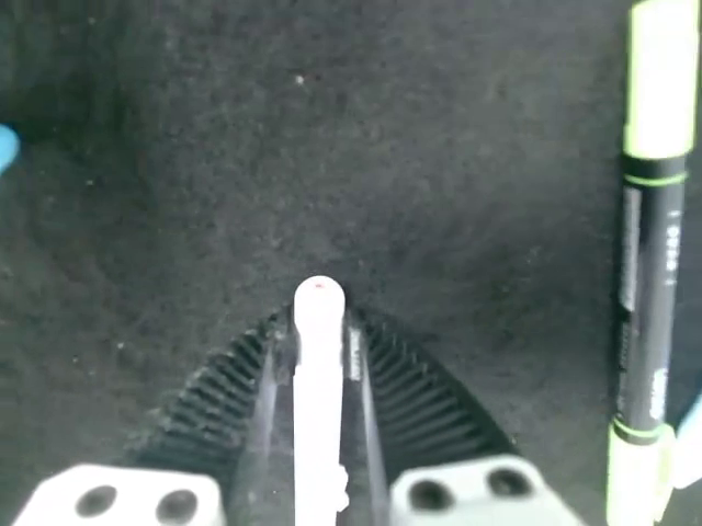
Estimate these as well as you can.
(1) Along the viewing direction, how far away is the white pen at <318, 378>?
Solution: Depth: 129 millimeters.
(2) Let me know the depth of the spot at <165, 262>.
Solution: Roughly 117 millimeters.
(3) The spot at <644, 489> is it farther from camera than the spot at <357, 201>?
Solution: yes
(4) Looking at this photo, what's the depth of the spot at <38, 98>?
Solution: Depth: 101 millimeters.
